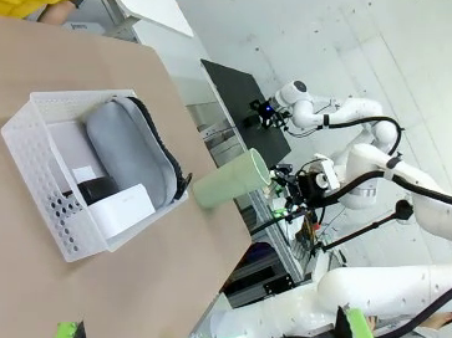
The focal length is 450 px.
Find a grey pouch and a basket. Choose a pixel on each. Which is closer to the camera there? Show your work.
Grey pouch: pixel (131, 150), depth: about 70.1 cm
Basket: pixel (45, 136), depth: about 51.3 cm
Depths: 51.3 < 70.1
Closer to the camera: basket
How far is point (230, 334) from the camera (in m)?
1.023
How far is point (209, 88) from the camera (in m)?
2.152
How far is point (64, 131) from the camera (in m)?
0.673
